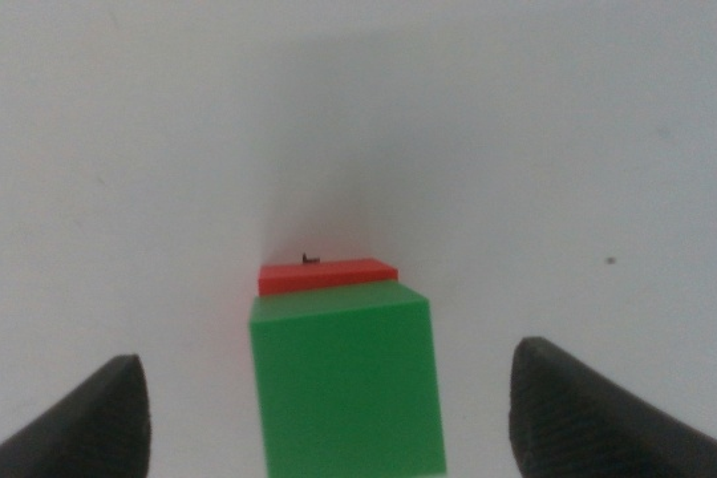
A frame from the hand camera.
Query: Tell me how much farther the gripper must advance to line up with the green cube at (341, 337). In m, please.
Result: 0.025
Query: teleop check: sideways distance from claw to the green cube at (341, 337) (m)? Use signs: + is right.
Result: 0.002
